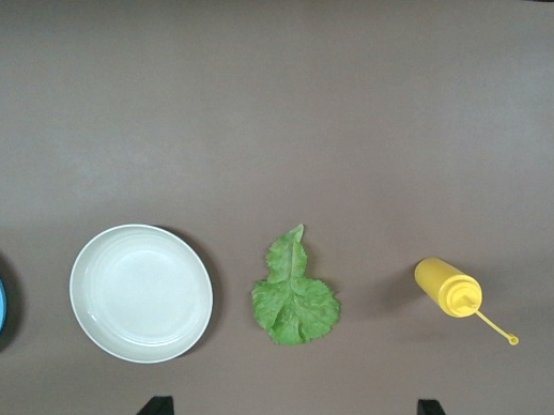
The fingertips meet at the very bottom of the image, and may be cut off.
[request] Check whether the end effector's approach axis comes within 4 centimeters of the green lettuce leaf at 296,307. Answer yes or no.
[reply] No.
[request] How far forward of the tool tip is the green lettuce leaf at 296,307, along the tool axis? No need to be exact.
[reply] About 41 centimeters.
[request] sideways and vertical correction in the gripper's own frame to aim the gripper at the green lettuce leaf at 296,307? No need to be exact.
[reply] 3 centimeters left, then 6 centimeters down.
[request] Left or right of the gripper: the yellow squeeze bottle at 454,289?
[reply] Right.
